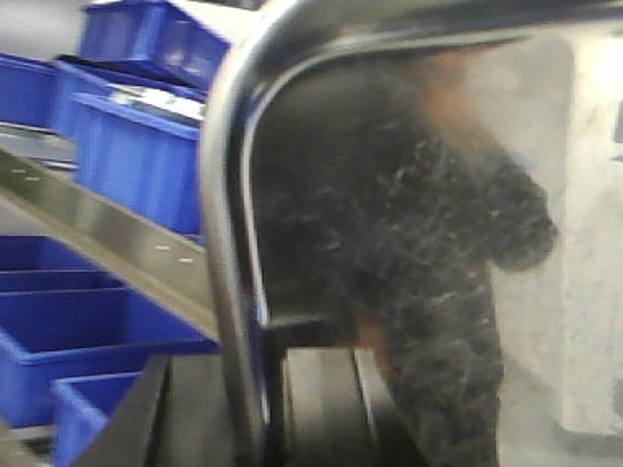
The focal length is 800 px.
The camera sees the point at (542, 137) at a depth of 15 centimetres.
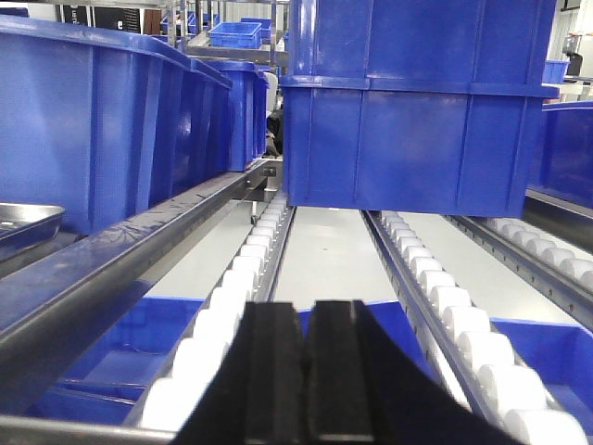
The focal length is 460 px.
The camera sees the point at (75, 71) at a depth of 36 centimetres.
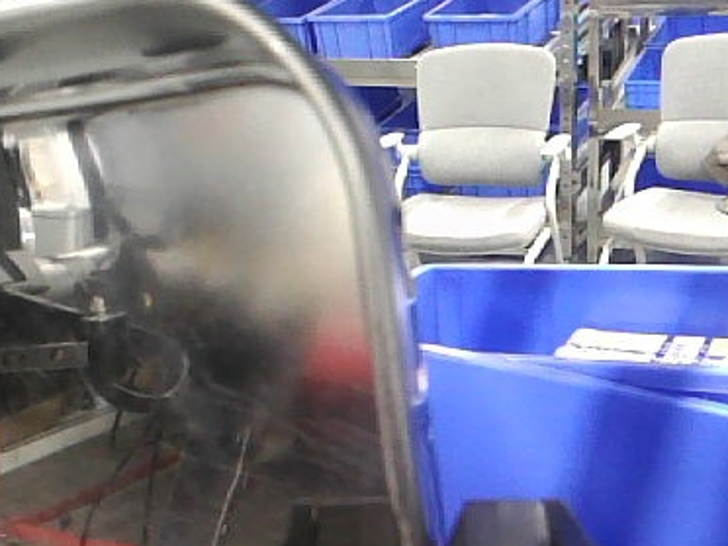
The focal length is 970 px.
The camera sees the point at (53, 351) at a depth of 19 centimetres.
